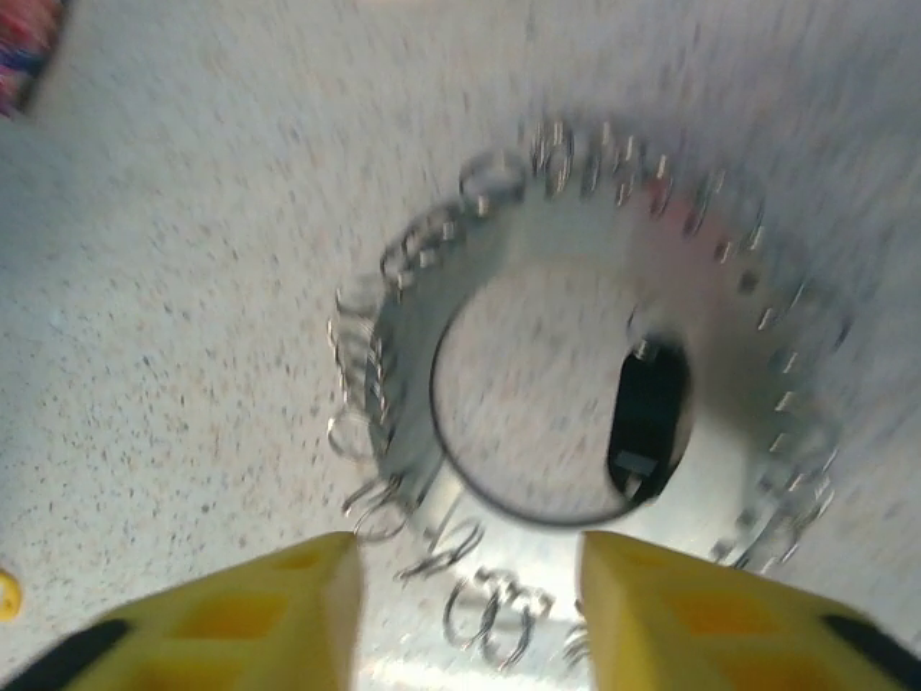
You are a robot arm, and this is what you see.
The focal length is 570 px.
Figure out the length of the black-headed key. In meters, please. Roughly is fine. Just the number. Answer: 0.05
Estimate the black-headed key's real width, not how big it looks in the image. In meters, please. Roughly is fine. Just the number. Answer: 0.02
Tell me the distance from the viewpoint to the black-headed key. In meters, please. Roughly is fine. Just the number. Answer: 0.17
